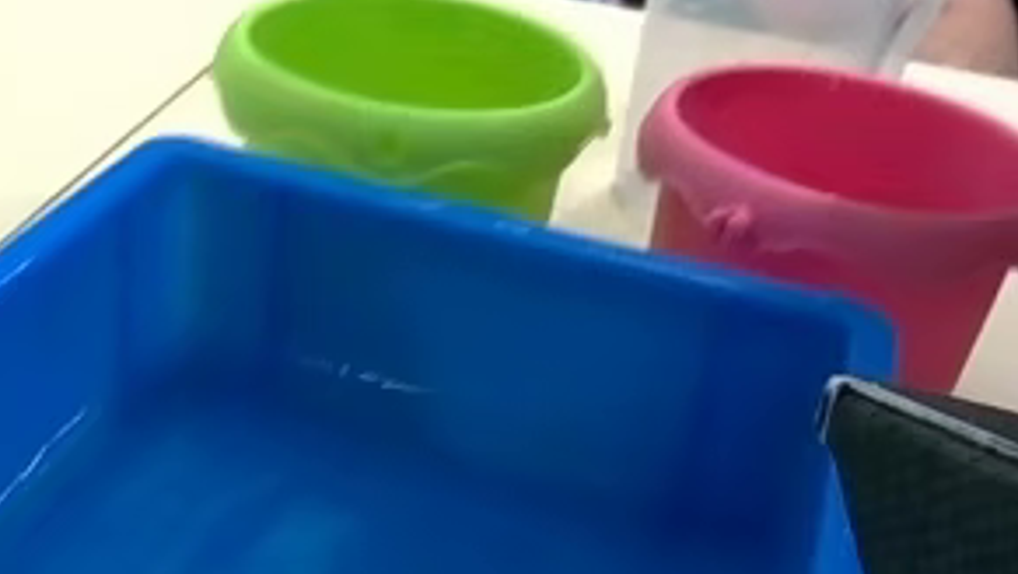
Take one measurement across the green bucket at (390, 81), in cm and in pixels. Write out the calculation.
True span ≈ 11.1 cm
Opposite edges: (224, 39), (600, 134)
Apparent span = √((600 - 224)² + (134 - 39)²) = 388 px
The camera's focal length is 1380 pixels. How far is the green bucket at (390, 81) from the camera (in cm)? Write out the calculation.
Distance from the camera = focal length · true span / apparent span = 1380 · 11.1 / 388 = 39.5 cm
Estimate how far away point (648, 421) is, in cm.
35.1
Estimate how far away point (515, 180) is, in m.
0.380
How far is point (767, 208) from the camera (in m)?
0.353
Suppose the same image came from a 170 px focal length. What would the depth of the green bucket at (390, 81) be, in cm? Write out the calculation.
Distance from the camera = focal length · true span / apparent span = 170 · 11.1 / 388 = 4.9 cm
